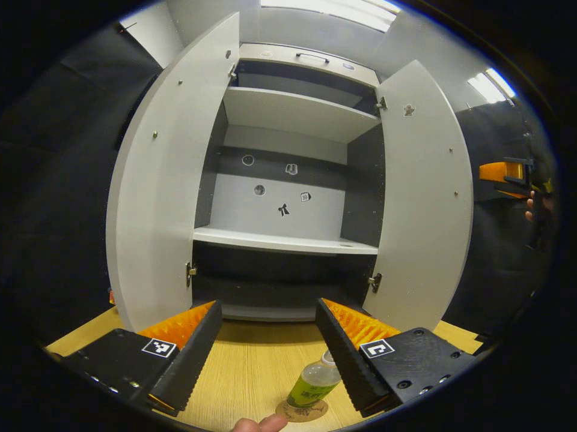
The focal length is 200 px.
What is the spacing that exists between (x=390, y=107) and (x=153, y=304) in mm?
715

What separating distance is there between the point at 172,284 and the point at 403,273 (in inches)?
17.77

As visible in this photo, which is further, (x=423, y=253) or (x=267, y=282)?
(x=267, y=282)

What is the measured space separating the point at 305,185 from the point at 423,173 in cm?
41.4

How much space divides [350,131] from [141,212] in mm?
661

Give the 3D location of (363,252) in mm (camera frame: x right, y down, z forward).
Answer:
(185, 99, 436)

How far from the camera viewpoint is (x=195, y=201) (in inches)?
13.59

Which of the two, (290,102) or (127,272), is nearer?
(127,272)

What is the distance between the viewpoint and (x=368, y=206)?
0.545m

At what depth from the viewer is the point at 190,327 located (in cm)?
9.3

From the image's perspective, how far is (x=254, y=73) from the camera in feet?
1.570

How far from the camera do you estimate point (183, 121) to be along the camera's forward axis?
21.5 cm

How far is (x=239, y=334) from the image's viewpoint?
0.435 meters

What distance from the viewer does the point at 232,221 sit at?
2.088 feet

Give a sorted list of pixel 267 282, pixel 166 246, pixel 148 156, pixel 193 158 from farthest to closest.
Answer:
pixel 267 282 > pixel 193 158 > pixel 166 246 > pixel 148 156

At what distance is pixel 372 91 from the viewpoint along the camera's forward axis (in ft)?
1.571

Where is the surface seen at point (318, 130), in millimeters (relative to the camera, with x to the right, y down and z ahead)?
(115, -350, 627)

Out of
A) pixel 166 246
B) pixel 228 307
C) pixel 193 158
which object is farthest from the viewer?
pixel 228 307

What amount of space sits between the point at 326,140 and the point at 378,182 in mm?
309

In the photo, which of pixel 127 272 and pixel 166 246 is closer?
pixel 127 272

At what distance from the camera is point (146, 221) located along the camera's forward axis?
173 mm

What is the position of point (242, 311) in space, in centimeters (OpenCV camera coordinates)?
(-10.2, 25.3, 38.6)

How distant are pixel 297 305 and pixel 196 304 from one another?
0.263 metres
